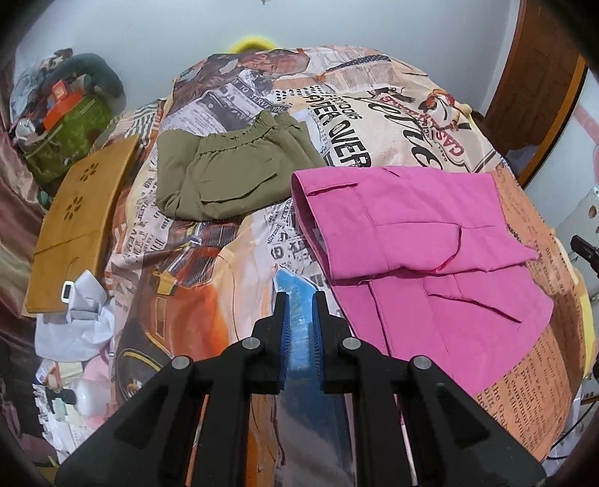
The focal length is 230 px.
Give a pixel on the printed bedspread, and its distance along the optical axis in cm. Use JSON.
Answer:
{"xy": [232, 285], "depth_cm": 24.8}

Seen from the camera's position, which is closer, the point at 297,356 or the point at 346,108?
the point at 297,356

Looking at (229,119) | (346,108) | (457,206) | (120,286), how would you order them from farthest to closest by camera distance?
(229,119)
(346,108)
(120,286)
(457,206)

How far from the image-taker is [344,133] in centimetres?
32.9

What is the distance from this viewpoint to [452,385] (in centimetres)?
4.9

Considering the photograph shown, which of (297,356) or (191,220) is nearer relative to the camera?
(297,356)

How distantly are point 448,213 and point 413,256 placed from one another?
0.256ft

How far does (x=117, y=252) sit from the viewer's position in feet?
1.147

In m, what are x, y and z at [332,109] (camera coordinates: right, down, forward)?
(0.061, -0.248, 0.381)

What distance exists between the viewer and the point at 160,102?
0.640m

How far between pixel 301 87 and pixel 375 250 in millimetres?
520

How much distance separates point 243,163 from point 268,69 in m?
0.388

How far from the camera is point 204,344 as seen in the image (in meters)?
0.208

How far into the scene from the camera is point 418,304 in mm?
150

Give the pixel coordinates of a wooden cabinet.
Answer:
[75,217]

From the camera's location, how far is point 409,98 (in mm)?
444

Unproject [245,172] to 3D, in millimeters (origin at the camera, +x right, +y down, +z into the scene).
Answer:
(-81, -103, 325)

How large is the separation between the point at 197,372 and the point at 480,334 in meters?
0.193

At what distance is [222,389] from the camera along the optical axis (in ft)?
0.174
